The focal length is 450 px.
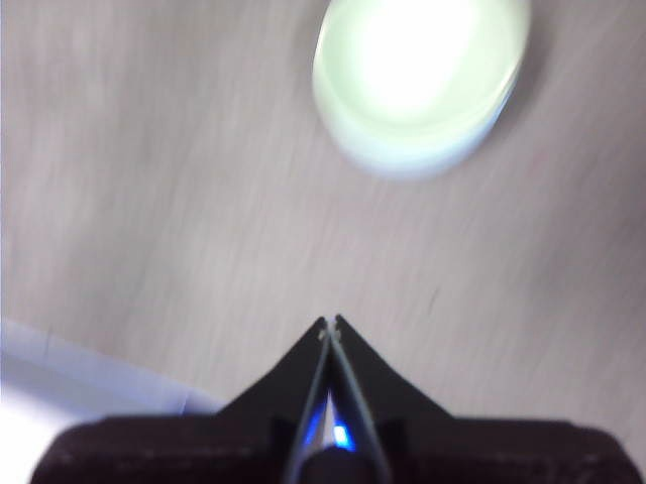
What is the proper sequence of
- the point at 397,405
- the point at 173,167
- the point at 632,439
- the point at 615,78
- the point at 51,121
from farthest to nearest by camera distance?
the point at 51,121 > the point at 173,167 > the point at 615,78 > the point at 632,439 > the point at 397,405

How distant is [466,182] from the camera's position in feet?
1.22

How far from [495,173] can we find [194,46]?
0.32 metres

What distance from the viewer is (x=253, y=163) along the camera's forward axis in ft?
1.38

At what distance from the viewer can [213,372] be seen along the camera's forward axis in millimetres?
387

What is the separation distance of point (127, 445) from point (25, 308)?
473mm

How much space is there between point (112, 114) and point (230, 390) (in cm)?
30.3

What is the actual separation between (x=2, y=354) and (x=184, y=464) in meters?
0.49

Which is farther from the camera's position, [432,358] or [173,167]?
[173,167]

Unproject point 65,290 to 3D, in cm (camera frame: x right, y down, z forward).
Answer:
(-25.3, 4.8, 43.5)

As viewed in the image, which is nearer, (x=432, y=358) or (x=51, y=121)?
(x=432, y=358)

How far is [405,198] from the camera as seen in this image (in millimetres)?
382

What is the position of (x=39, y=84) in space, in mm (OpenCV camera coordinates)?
(-317, -171, 497)

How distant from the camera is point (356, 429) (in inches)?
3.56

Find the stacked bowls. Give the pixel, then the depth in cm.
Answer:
[418,76], 39.8 cm

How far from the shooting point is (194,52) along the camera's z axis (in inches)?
18.12

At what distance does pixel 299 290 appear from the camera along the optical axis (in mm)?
386

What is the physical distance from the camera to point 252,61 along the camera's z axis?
44.4 cm

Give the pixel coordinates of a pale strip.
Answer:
(62, 373)
